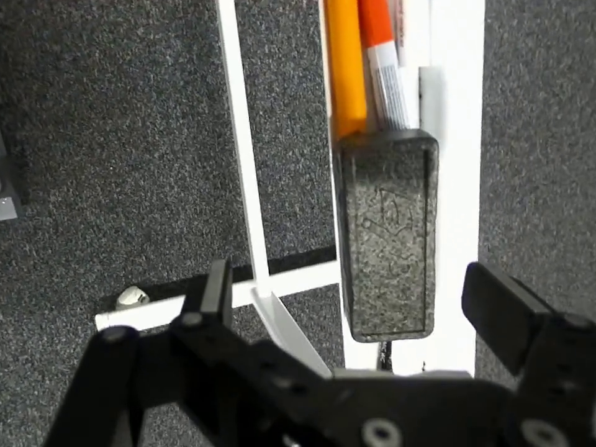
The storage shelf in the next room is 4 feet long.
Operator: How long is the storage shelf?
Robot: The storage shelf is 4 feet long.
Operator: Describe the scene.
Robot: A white tray holds a dark rectangular block that looks like an eraser, along with an orange marker and a red-and-white one. White bars stand beside it over dark grey speckled carpet. Black gripper parts fill the bottom of the view.
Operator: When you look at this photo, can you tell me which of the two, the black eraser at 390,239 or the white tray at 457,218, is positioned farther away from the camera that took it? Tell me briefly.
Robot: The white tray lies farther out.
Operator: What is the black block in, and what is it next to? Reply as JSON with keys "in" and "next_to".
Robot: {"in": "white tray", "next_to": "markers"}
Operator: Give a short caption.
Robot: Eraser and markers in a white tray
